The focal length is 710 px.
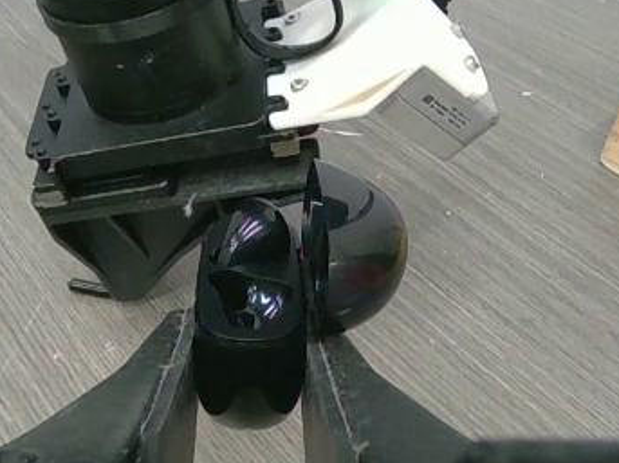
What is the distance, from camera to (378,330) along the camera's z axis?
31.4cm

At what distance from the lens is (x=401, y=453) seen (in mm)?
76

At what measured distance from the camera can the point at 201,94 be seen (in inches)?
8.80

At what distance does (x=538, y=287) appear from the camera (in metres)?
0.336

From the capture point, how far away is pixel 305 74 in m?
0.231

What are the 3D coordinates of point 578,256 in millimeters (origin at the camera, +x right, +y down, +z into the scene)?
(130, 12, 352)

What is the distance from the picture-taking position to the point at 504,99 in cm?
44.0

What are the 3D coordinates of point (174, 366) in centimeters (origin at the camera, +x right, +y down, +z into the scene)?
(-2.1, 2.1, 11.0)

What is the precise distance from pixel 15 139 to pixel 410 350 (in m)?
0.250

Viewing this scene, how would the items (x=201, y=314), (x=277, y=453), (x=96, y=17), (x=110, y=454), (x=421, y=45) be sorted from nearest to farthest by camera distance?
1. (x=110, y=454)
2. (x=201, y=314)
3. (x=96, y=17)
4. (x=421, y=45)
5. (x=277, y=453)

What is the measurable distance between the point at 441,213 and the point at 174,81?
190 millimetres

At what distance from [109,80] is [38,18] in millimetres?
317

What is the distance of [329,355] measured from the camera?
0.383 ft

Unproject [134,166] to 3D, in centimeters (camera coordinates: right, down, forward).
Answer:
(-5.7, -2.1, 22.9)

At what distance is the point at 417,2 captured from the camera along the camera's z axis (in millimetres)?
231

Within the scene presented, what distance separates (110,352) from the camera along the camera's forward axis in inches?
11.72

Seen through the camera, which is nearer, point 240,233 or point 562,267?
point 240,233

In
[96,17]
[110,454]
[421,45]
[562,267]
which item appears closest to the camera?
[110,454]

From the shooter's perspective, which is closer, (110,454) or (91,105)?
(110,454)

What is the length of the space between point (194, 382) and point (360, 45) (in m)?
0.141

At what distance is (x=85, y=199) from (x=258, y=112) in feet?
0.216

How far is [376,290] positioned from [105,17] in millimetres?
123

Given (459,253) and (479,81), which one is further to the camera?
(459,253)
